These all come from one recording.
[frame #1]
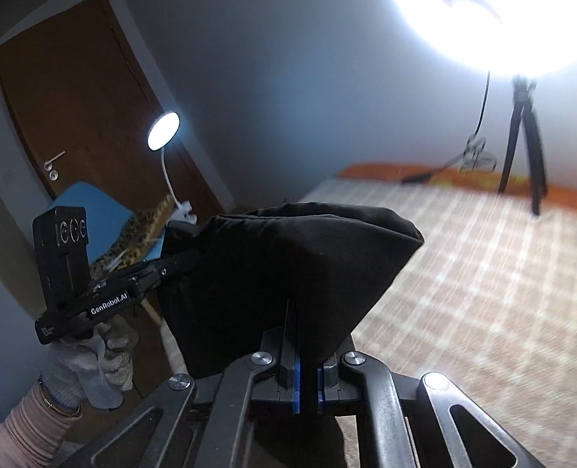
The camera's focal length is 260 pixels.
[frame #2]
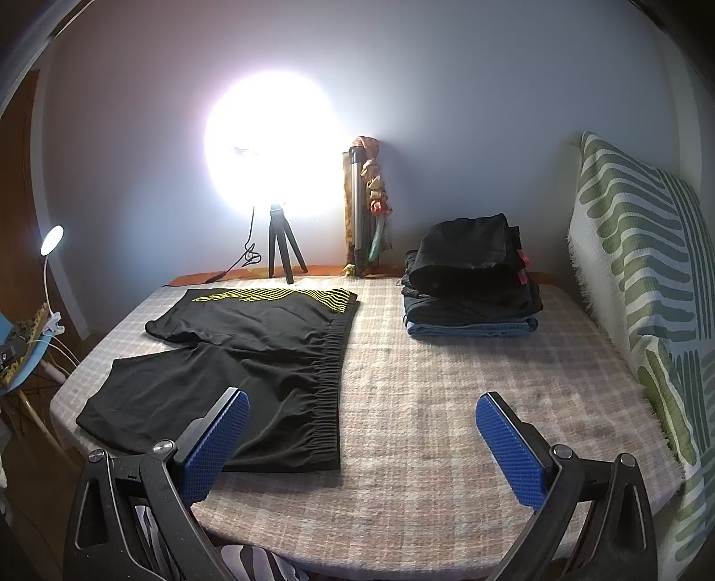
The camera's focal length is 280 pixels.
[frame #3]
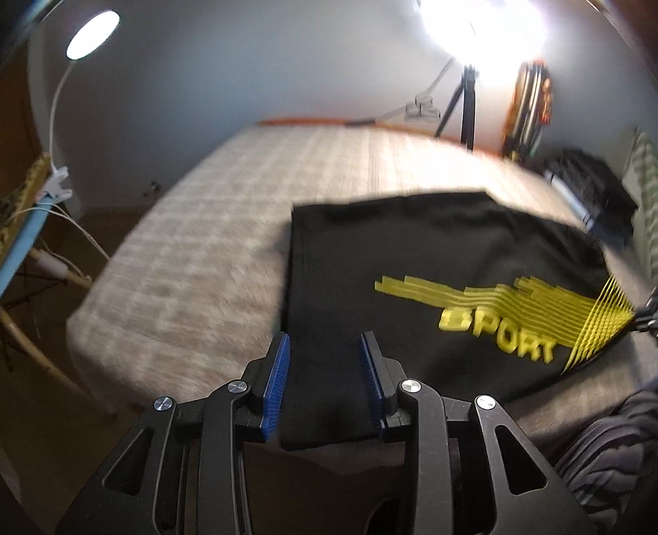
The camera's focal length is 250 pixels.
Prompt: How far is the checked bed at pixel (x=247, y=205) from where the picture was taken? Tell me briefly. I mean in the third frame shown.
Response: About 269 mm.

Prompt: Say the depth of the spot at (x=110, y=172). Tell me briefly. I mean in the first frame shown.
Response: About 1226 mm from the camera.

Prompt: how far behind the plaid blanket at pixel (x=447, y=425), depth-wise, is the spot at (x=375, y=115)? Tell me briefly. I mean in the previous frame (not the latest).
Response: 207 mm.

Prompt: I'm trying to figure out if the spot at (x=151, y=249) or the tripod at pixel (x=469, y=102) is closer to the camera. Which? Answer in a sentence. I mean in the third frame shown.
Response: It looks like the spot at (x=151, y=249) is nearer.

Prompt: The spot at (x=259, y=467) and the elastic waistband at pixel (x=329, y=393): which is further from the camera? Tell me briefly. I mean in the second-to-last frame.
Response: the elastic waistband at pixel (x=329, y=393)

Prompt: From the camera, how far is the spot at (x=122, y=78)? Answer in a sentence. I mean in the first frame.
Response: Its depth is about 1169 mm.

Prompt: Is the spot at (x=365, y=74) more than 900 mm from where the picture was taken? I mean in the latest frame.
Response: no

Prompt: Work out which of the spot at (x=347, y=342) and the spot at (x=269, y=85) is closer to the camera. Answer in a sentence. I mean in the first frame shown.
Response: The spot at (x=347, y=342) is nearer.

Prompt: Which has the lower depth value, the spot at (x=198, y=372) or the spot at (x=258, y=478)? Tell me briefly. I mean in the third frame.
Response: Going with the spot at (x=258, y=478).

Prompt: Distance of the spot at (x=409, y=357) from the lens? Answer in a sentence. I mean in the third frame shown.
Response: I'd say 145 mm.

